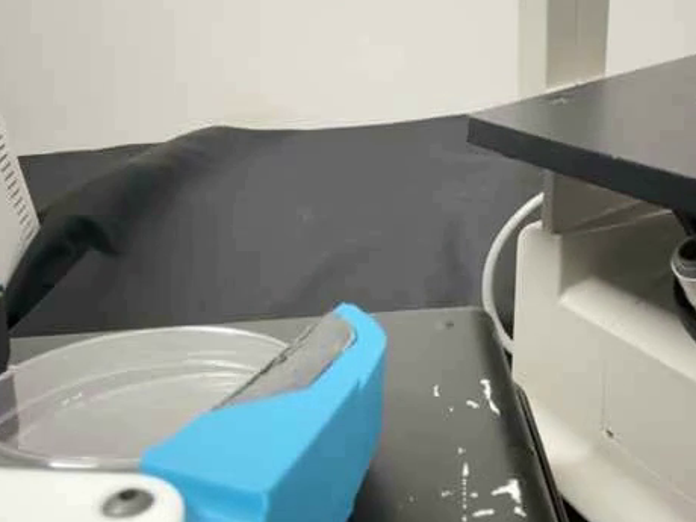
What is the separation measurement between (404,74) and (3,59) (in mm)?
659

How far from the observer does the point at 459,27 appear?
1.00 meters

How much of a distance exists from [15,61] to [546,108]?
3.558 feet

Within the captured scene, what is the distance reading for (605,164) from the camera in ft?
0.69

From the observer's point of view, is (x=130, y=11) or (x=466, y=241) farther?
(x=130, y=11)

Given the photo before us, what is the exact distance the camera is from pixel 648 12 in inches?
36.63

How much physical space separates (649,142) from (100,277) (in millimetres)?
521

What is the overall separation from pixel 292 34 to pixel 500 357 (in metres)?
0.91

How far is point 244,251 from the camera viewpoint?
0.66 m

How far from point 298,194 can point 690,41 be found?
61.5cm

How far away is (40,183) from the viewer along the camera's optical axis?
1010mm

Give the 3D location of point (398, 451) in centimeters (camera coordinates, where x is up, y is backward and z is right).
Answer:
(-5.4, -18.7, 1.4)

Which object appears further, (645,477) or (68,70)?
(68,70)

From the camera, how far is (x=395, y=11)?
1.00 meters

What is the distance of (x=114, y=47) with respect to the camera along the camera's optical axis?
42.59 inches

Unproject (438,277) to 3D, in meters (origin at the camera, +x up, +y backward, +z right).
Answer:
(-0.014, -0.553, 0.076)

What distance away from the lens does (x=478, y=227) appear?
0.64m

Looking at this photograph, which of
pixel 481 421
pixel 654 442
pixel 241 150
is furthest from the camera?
pixel 241 150

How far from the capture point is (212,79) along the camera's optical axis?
3.558 feet

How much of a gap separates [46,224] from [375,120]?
0.58 m

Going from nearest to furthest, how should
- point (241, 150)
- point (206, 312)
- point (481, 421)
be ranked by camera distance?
point (481, 421) → point (206, 312) → point (241, 150)

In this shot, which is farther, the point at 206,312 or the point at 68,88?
the point at 68,88

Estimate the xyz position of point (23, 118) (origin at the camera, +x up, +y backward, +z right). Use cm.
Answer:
(24.5, -116.3, -55.6)
